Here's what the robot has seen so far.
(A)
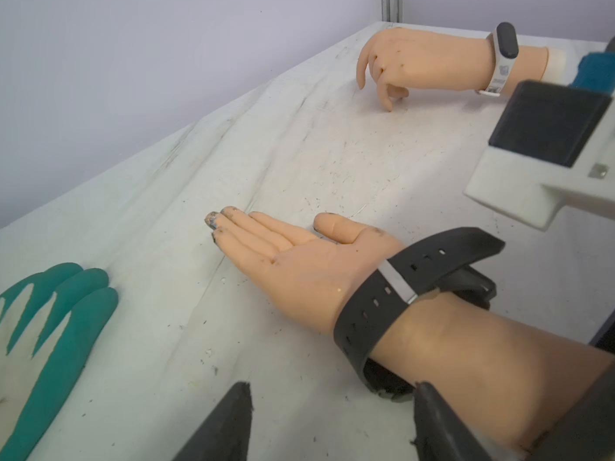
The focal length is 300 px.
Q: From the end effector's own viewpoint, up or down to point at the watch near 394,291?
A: up
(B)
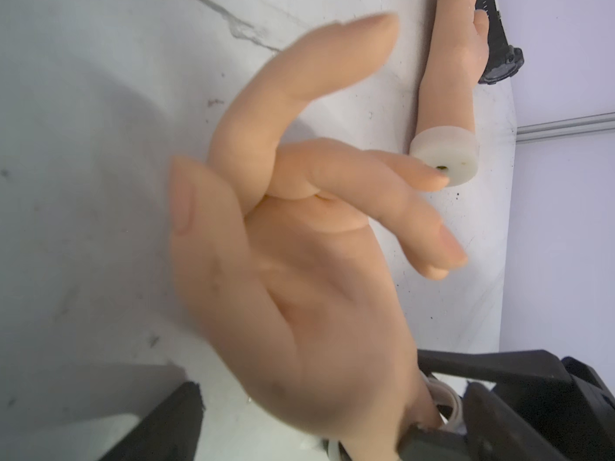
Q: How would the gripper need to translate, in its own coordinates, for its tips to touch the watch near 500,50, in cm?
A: 19.6 centimetres to the right, then 11.0 centimetres up, then 33.9 centimetres forward
